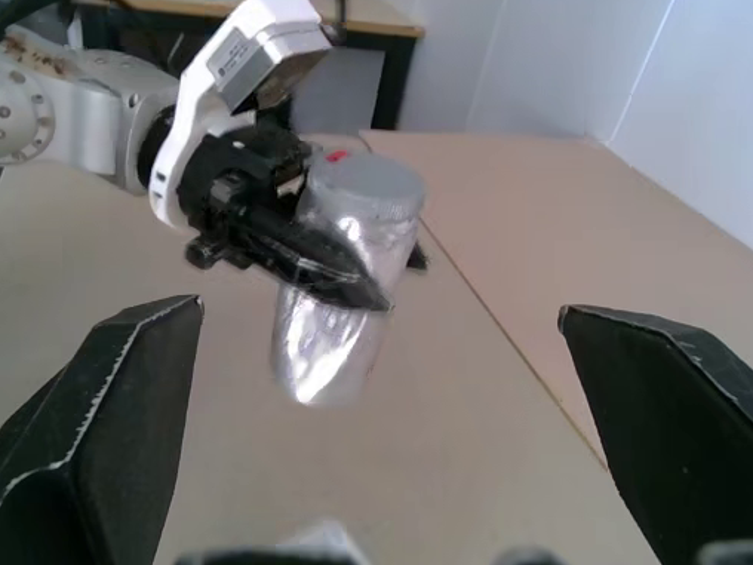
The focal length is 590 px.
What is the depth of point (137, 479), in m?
0.07
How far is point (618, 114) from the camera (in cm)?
81.3
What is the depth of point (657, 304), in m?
0.54
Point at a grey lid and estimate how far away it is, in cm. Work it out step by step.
Position in the image: (352, 184)
Opposite edges: (309, 179), (424, 191)
Size in the image = √((424 − 309)² + (191 − 179)²) = 116 px
Actual size ≈ 4.8 cm
Depth = focal length × actual size / size in the image = 590 × 4.8 / 116 = 24.4 cm
